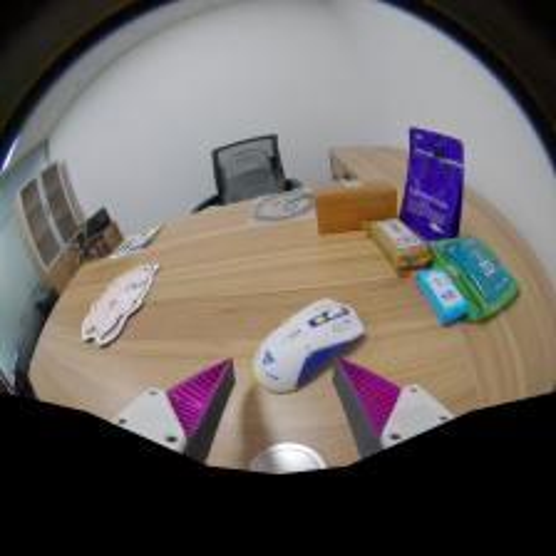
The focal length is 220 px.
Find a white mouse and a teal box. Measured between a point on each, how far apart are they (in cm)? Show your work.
White mouse: at (291, 358), depth ≈ 18.4 cm
Teal box: at (448, 301), depth ≈ 18.7 cm
Gap in the image plane ≈ 18.5 cm
Depth gap = 18.7 - 18.4 = 0.3 cm
Straight-line distance = sqrt(gap in the image plane^2 + depth gap^2) = sqrt(18.5^2 + 0.3^2) = 18.5 cm
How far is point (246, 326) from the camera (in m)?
0.260
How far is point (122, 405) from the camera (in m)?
0.186
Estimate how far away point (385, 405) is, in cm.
8.2
